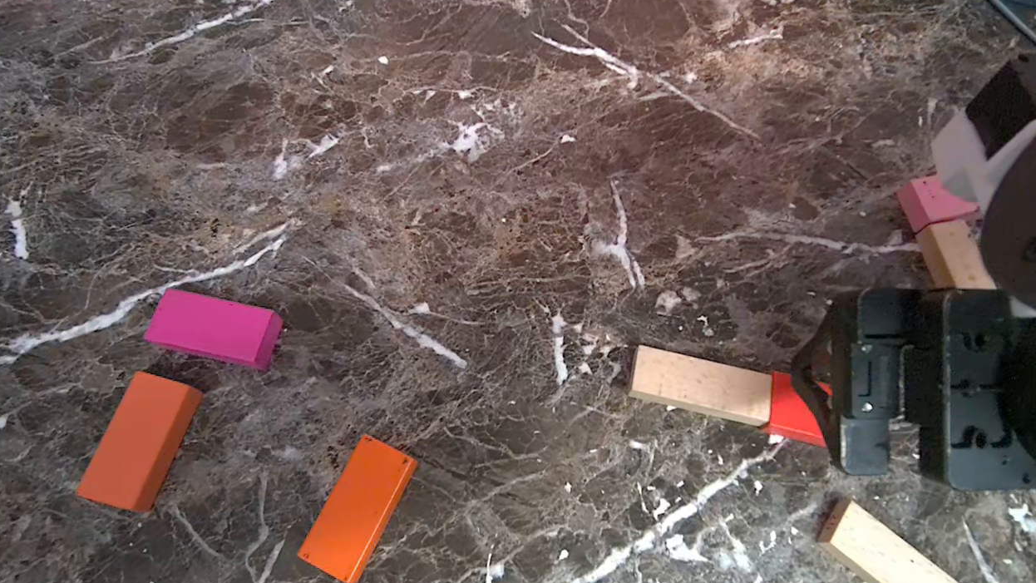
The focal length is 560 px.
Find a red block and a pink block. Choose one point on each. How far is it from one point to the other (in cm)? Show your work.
Red block: at (790, 416), depth ≈ 29.8 cm
Pink block: at (203, 325), depth ≈ 29.7 cm
Gap across the image ≈ 31.5 cm
Depth gap = 29.8 − 29.7 = 0.1 cm
Straight-line distance = √(gap across the image² + depth gap²) = √(31.5² + 0.1²) = 31.5 cm
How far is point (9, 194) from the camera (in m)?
0.332
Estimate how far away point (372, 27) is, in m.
0.388
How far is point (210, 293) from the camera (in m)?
0.319
